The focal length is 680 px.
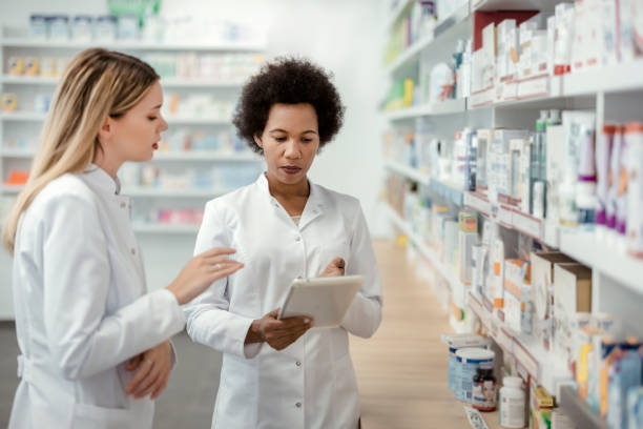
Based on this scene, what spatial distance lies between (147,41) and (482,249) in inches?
201

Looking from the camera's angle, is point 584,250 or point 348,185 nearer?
point 584,250

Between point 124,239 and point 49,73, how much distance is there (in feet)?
18.7

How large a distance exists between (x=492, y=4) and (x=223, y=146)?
466 cm

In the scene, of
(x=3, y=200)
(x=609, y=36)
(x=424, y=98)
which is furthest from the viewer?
(x=3, y=200)

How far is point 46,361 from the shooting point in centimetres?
161

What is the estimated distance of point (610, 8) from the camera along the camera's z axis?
139 centimetres

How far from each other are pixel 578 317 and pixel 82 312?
1136mm

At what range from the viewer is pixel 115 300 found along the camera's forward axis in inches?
63.4

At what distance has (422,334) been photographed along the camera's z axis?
3320mm

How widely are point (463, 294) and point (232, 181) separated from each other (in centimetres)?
441

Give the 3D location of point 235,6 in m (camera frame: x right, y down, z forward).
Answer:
(-0.93, -2.26, 7.42)

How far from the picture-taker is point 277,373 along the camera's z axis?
80.5 inches

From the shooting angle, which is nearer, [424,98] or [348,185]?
[424,98]

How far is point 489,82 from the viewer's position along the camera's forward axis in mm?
2479

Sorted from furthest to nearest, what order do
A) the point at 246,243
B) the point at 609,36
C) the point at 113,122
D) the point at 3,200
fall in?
the point at 3,200
the point at 246,243
the point at 113,122
the point at 609,36

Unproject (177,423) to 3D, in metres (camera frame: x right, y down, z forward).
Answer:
(-0.93, 1.34, 4.38)

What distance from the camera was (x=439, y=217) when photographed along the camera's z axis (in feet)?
11.8

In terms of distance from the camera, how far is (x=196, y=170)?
707 cm

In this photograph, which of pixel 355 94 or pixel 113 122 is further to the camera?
pixel 355 94

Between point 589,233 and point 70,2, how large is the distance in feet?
23.1

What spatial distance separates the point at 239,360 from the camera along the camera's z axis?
2.06 m

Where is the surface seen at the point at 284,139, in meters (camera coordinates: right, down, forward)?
(-0.11, -0.23, 2.09)
